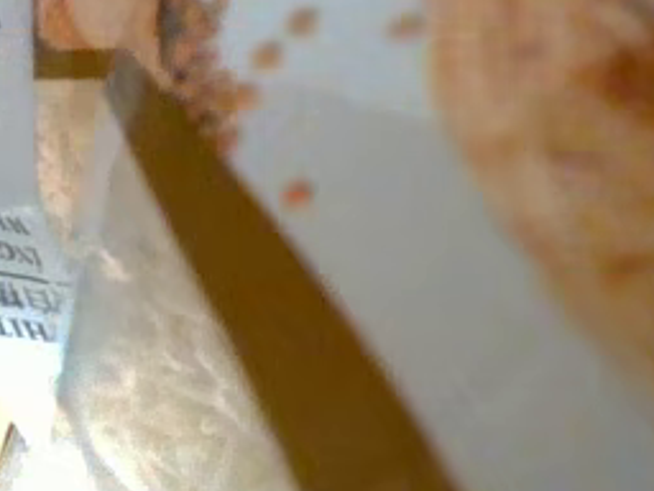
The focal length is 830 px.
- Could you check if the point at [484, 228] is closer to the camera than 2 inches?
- no
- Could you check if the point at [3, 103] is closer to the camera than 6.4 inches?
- yes
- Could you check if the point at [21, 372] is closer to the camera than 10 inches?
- yes
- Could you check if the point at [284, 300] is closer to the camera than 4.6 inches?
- yes
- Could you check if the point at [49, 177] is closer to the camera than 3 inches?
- no
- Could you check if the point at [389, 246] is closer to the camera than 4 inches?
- yes
